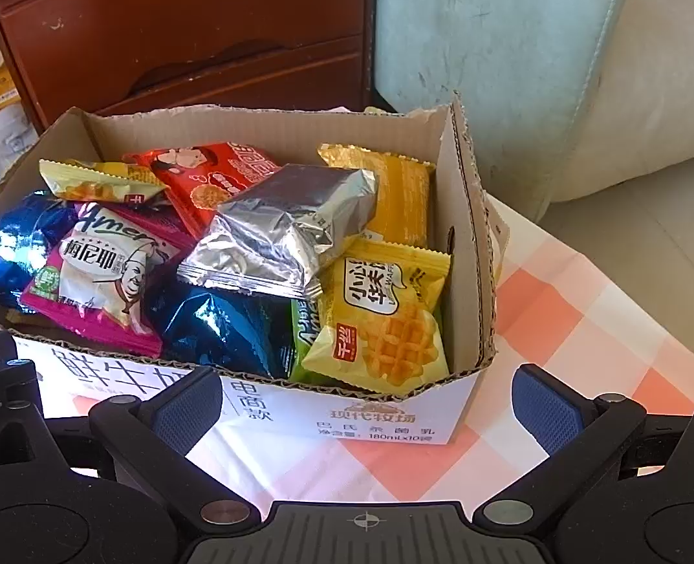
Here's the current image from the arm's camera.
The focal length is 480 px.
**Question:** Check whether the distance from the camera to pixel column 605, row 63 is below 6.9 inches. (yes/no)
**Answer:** no

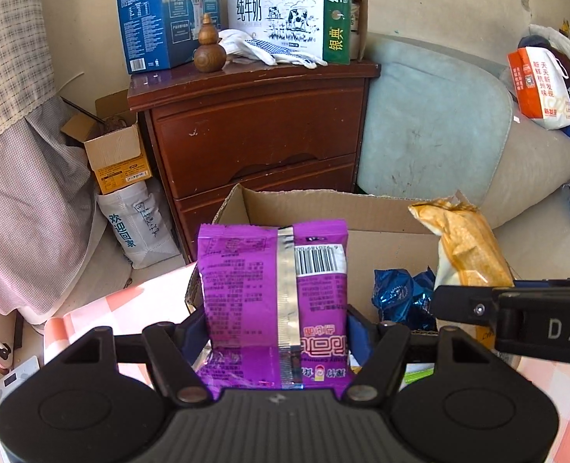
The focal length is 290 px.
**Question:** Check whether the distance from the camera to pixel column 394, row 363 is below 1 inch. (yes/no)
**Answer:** no

